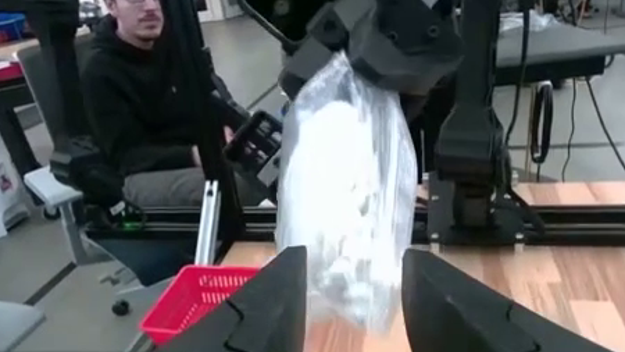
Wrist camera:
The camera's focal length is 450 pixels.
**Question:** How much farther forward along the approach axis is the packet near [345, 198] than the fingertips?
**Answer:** Approx. 0.036m.

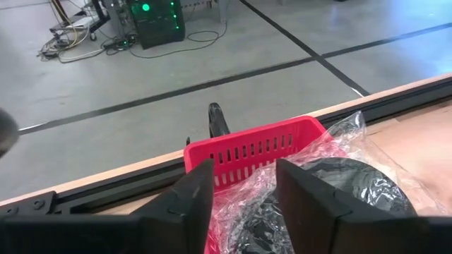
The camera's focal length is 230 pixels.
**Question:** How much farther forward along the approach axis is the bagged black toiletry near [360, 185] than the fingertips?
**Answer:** Approx. 0.016m.

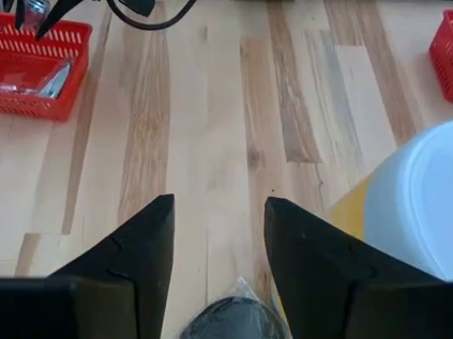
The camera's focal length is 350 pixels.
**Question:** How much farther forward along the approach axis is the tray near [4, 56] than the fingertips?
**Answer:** Approx. 0.360m.

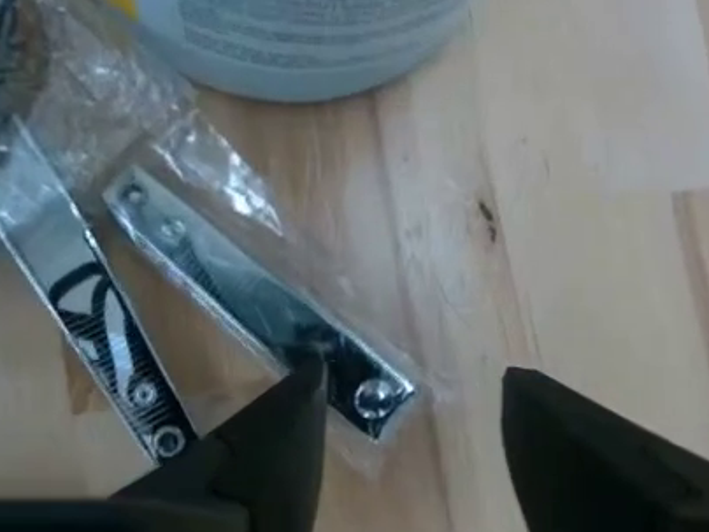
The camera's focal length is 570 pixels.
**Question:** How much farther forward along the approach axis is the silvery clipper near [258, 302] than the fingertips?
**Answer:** Approx. 0.024m.

